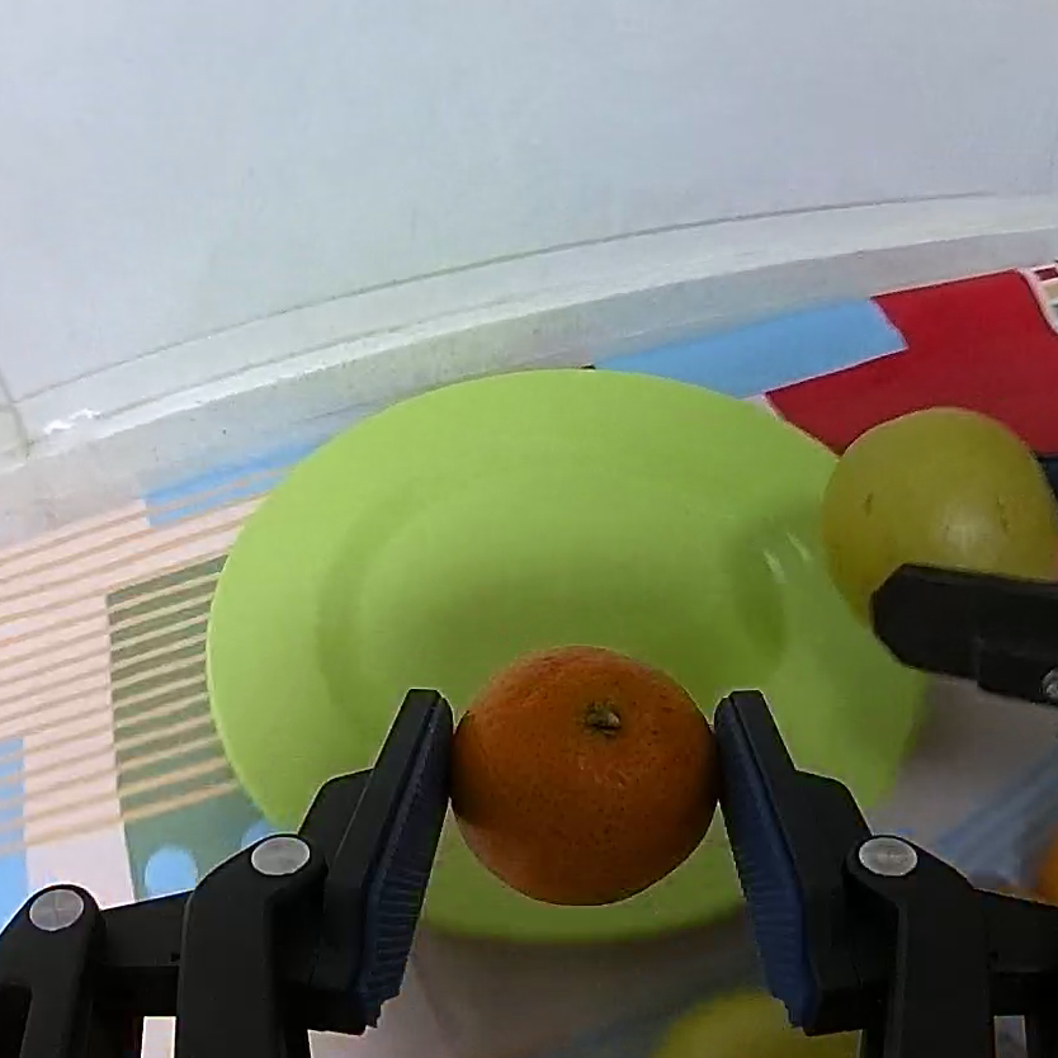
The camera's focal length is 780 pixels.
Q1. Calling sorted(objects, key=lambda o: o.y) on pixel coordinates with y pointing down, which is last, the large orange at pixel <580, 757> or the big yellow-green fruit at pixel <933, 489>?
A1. the large orange

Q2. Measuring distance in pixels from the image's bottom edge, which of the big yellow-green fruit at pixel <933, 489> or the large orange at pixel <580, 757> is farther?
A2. the big yellow-green fruit

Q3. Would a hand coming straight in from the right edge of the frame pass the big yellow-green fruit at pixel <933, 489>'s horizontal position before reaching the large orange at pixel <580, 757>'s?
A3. yes

